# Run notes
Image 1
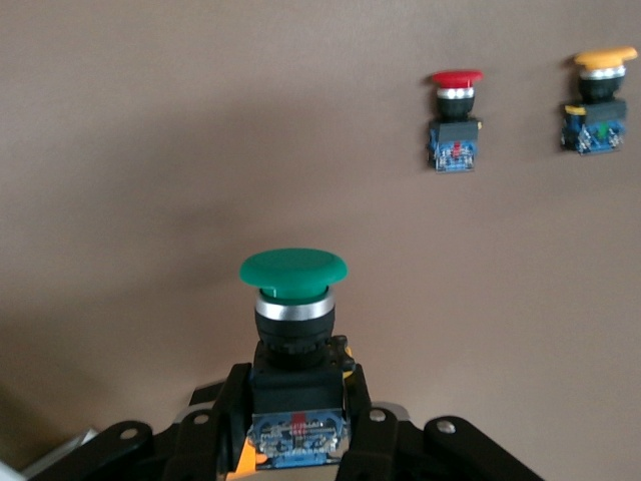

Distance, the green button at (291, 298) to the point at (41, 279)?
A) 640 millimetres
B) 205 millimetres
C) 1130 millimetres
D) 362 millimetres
D) 362 millimetres
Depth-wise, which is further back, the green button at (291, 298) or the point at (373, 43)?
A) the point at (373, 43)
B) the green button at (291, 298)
A) the point at (373, 43)
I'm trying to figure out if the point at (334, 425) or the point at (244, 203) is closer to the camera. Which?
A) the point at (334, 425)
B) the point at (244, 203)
A) the point at (334, 425)
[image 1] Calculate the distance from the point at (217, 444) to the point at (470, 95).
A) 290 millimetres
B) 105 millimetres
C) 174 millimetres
A) 290 millimetres
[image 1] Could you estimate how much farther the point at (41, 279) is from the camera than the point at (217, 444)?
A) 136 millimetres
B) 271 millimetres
B) 271 millimetres
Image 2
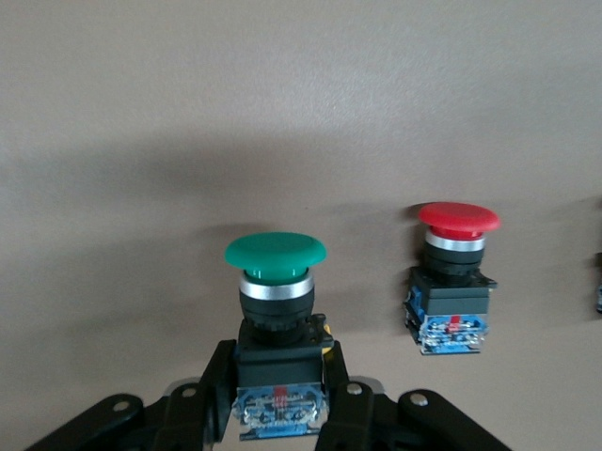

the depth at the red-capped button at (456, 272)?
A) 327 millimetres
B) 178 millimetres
B) 178 millimetres
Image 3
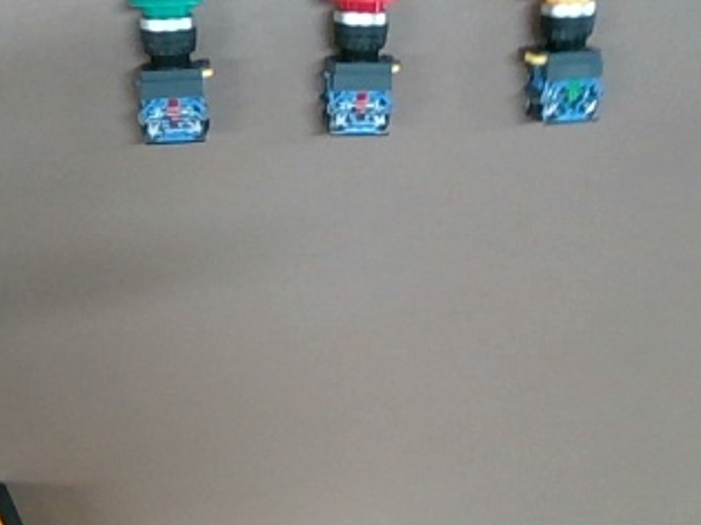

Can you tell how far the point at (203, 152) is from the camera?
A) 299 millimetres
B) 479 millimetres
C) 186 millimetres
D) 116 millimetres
B) 479 millimetres
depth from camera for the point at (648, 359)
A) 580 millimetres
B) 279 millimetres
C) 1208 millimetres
A) 580 millimetres
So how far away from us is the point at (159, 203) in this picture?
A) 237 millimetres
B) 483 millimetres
B) 483 millimetres
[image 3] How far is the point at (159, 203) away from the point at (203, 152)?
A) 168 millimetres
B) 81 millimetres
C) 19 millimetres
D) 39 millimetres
D) 39 millimetres
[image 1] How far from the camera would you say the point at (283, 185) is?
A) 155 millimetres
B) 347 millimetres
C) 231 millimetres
B) 347 millimetres
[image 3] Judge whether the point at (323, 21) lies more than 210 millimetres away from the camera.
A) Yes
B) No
A) Yes
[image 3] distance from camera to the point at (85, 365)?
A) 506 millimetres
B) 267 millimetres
A) 506 millimetres
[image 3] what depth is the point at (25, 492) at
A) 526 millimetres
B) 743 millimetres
A) 526 millimetres
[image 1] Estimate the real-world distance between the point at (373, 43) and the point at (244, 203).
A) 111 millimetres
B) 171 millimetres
B) 171 millimetres
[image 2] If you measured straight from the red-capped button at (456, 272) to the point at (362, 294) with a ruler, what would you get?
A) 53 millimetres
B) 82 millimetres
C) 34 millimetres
A) 53 millimetres
